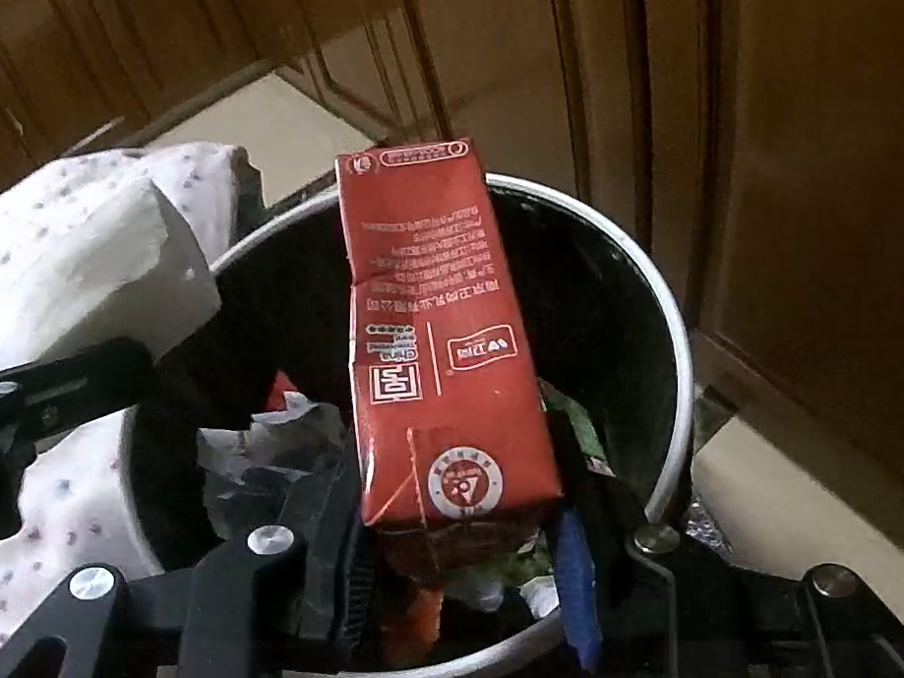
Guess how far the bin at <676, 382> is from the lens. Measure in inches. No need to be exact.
around 7 in

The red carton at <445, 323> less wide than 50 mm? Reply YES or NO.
YES

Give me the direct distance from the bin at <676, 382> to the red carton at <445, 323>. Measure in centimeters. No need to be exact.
around 10 cm

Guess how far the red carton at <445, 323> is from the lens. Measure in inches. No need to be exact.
around 4 in

